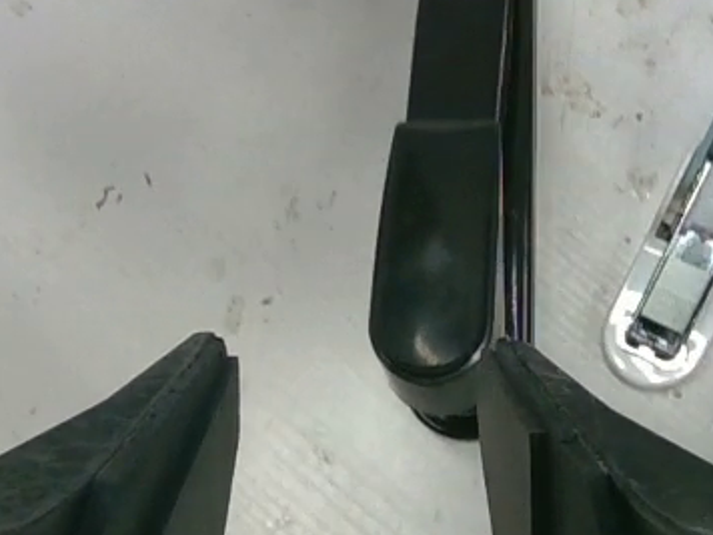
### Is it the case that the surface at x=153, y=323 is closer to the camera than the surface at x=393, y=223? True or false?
False

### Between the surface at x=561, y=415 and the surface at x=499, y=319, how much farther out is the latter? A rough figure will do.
9 cm

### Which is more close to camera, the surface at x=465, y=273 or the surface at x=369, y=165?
The surface at x=465, y=273

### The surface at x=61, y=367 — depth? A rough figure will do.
28 cm

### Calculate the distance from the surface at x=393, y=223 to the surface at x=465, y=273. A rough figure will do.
2 cm

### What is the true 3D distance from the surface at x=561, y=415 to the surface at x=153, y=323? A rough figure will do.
20 cm

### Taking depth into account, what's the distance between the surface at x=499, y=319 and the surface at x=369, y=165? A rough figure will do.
9 cm

